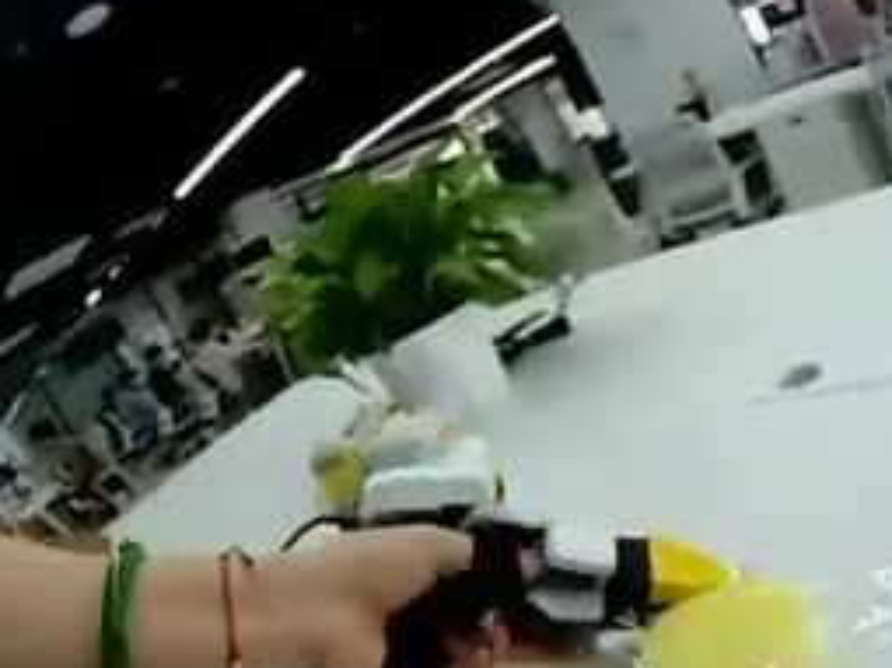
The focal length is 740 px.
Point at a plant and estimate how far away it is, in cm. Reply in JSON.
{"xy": [404, 250], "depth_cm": 80.1}
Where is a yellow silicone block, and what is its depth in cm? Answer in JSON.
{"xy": [729, 659], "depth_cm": 28.8}
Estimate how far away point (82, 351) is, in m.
5.323
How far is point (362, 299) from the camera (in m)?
0.814
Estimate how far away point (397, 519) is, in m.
0.360
